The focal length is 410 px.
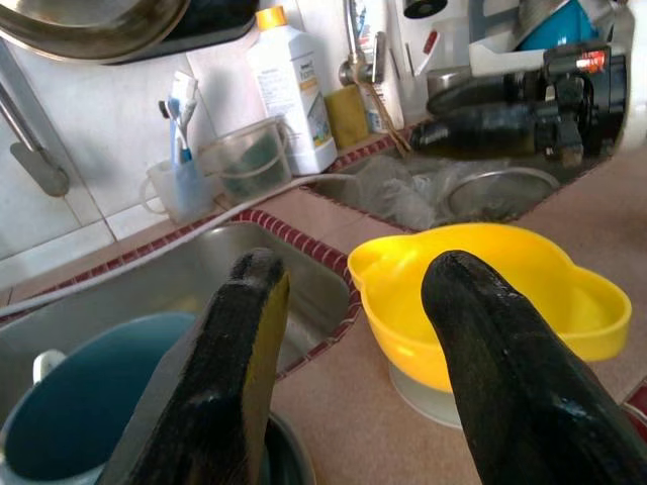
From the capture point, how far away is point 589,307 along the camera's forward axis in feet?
0.60

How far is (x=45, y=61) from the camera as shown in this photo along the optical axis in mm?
478

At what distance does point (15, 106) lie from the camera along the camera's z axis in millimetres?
456

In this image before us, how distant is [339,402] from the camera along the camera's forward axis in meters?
0.24

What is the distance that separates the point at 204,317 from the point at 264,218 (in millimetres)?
456

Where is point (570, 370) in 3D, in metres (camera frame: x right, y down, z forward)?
(0.037, 0.020, 0.061)

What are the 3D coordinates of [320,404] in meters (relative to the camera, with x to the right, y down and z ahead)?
(-0.002, 0.099, 0.242)

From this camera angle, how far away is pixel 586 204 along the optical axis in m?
0.36

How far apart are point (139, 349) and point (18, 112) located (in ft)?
1.35

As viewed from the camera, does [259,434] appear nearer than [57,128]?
Yes

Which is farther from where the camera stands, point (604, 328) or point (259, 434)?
point (604, 328)

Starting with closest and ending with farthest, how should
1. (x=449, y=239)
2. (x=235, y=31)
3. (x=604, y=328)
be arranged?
(x=604, y=328) → (x=449, y=239) → (x=235, y=31)

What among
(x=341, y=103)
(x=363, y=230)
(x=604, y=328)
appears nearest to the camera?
(x=604, y=328)

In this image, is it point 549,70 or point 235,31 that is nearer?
point 549,70

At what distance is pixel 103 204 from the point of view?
55.4 centimetres

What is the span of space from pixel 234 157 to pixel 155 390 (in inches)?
19.16

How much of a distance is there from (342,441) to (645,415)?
5.82 inches

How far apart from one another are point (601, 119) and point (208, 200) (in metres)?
0.47

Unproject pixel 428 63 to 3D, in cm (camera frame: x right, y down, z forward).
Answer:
(18.4, -31.4, 72.4)

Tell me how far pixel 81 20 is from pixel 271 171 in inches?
10.26

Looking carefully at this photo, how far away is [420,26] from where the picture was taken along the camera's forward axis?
742 mm

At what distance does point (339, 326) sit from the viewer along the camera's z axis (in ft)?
0.98

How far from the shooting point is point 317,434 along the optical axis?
0.22 metres
